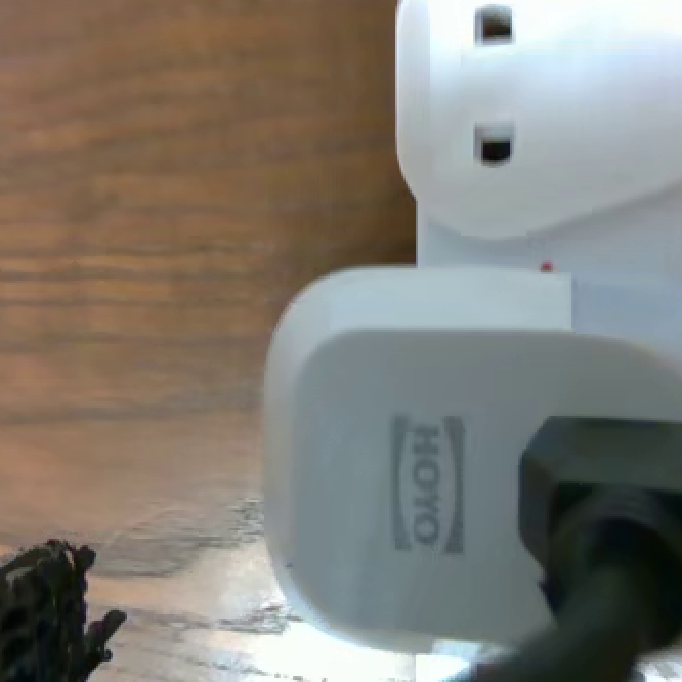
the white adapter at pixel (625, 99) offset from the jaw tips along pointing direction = 3 cm
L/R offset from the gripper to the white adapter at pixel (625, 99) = 3 cm to the right
